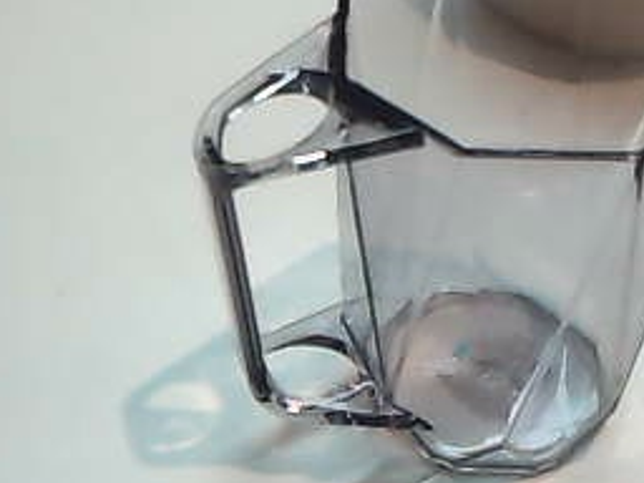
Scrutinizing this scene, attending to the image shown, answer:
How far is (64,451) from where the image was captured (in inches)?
10.88

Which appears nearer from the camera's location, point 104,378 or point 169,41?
point 104,378

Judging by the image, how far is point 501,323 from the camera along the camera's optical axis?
23.2 cm

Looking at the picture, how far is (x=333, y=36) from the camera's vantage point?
0.222 metres

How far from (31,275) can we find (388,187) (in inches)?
5.73

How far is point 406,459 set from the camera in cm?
27.3

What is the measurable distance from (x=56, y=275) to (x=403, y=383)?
0.377 ft

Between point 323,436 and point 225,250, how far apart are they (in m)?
0.073

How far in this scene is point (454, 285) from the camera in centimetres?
22.5

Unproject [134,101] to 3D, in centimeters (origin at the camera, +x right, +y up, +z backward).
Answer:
(-6.2, 4.6, -37.7)

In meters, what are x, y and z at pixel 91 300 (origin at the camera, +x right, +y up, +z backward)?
(-0.062, -0.016, -0.312)

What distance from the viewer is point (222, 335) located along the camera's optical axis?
11.89 inches

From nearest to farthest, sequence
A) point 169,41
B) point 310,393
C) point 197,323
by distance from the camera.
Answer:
point 310,393
point 197,323
point 169,41

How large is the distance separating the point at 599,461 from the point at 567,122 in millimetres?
81

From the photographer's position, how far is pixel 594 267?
21.8 centimetres

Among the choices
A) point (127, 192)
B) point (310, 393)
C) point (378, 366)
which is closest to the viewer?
point (378, 366)

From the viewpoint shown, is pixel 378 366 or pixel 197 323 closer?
pixel 378 366

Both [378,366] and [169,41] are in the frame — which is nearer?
[378,366]

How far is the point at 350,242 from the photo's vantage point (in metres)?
0.231

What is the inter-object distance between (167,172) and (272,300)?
0.214 feet

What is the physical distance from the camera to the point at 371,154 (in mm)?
202

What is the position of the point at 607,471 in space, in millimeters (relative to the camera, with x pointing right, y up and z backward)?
(67, -54, -269)

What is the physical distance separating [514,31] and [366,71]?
42 millimetres
